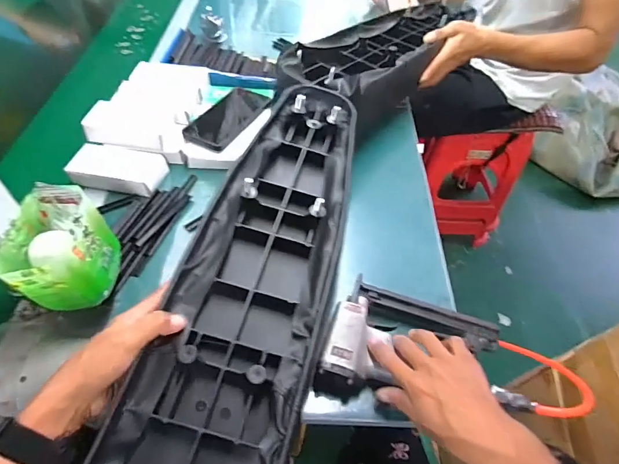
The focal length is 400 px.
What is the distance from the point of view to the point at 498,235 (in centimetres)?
167.2

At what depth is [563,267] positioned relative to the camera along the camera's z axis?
156.3cm

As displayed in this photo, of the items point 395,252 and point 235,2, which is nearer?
point 395,252

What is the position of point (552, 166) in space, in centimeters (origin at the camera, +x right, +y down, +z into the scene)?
(116.6, -31.6, 191.5)

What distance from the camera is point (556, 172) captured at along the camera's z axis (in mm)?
1920

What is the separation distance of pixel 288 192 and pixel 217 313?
0.526 feet

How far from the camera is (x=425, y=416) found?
355 millimetres

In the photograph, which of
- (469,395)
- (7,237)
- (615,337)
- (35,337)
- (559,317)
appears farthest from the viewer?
(559,317)

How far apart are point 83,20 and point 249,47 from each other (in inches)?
26.71

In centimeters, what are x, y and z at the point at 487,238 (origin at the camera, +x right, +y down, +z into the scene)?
(69.9, 2.6, 156.2)

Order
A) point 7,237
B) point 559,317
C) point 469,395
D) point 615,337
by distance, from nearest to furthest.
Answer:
point 469,395 < point 7,237 < point 615,337 < point 559,317

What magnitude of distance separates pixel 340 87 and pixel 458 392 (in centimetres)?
42.4

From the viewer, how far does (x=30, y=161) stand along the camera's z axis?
99.2cm

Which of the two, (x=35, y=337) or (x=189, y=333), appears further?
(x=35, y=337)

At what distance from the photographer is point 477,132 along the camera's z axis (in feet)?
3.934

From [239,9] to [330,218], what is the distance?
1273mm

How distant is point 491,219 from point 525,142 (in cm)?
33.5

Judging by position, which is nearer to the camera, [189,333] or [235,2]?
[189,333]

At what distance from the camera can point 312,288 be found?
0.410 metres

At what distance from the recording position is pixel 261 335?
406 mm

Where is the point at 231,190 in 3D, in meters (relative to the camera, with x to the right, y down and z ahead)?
(-0.089, -0.047, 0.457)

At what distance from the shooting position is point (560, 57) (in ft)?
2.593

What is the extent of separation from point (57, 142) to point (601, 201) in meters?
2.051
